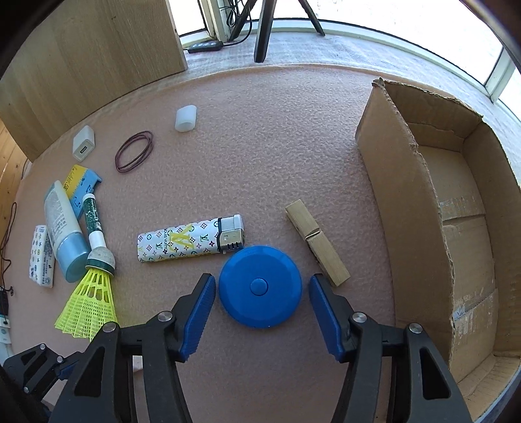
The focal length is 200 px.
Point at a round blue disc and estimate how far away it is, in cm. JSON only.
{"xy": [259, 282], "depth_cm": 11.1}
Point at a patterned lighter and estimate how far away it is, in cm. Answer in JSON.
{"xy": [223, 234], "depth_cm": 12.6}
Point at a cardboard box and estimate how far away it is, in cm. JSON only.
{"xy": [411, 124], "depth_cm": 12.2}
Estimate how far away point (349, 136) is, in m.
0.154
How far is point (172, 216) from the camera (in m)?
0.145
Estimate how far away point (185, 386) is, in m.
0.105
